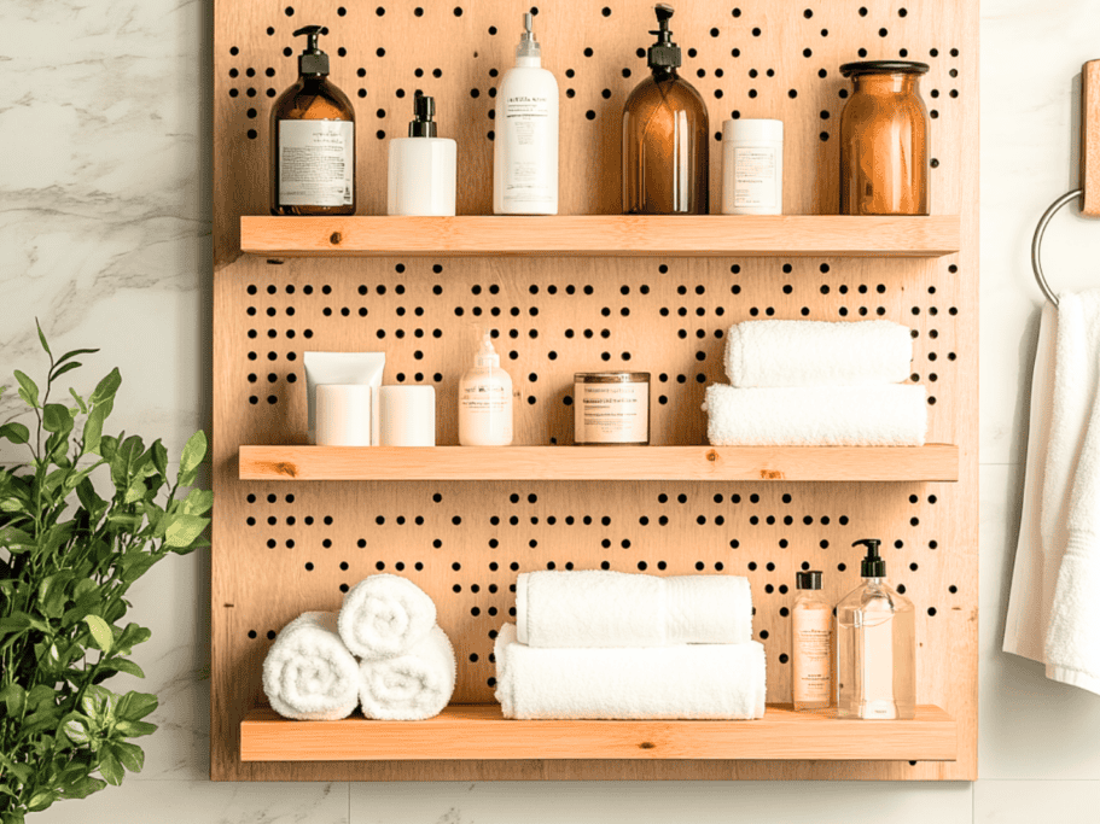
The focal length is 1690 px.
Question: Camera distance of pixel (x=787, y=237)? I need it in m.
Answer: 1.62 m

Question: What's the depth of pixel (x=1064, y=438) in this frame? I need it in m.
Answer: 1.70 m

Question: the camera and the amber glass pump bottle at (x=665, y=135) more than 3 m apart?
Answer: no

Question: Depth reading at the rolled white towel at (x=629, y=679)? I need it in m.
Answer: 1.61 m

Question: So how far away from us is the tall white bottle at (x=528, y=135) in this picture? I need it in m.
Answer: 1.63 m

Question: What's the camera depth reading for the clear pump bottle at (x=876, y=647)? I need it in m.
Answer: 1.66 m

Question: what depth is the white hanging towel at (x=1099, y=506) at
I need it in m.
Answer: 1.65 m

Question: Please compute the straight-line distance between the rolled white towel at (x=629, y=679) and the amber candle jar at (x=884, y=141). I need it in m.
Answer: 0.58 m

